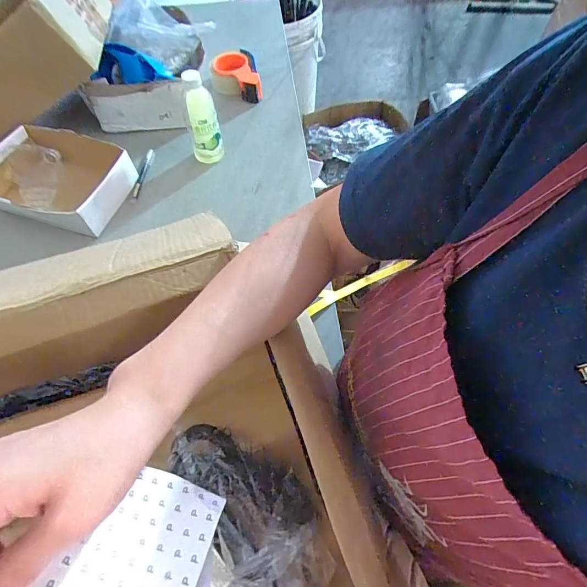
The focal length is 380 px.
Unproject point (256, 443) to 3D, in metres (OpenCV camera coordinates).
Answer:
(-0.044, 0.176, 0.442)

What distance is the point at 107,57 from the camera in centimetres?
75.6

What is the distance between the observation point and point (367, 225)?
0.33 metres

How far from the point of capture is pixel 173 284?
0.41 meters

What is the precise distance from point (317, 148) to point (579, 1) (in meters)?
0.78

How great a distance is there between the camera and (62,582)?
21.5 centimetres

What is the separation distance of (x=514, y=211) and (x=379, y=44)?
2565 mm

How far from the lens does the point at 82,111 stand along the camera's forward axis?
0.78 metres

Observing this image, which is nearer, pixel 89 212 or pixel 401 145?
pixel 401 145

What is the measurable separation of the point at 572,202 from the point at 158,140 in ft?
2.76

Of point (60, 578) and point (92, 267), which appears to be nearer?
point (60, 578)

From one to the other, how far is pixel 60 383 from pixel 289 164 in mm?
556

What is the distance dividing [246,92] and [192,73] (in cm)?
23.9

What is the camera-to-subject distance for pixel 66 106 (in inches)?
29.94

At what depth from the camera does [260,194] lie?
72.5cm

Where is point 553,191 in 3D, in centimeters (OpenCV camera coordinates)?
(14.1, -5.5, 20.3)

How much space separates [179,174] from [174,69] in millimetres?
248

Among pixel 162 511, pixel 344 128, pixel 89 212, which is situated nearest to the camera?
pixel 162 511

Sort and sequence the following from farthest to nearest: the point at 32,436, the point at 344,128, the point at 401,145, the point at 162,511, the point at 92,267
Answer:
the point at 344,128, the point at 92,267, the point at 401,145, the point at 162,511, the point at 32,436

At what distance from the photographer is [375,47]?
2240mm

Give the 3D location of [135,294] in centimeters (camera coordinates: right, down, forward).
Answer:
(-16.8, 0.1, 39.8)

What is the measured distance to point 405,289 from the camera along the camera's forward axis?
285 millimetres

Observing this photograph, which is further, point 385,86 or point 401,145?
point 385,86
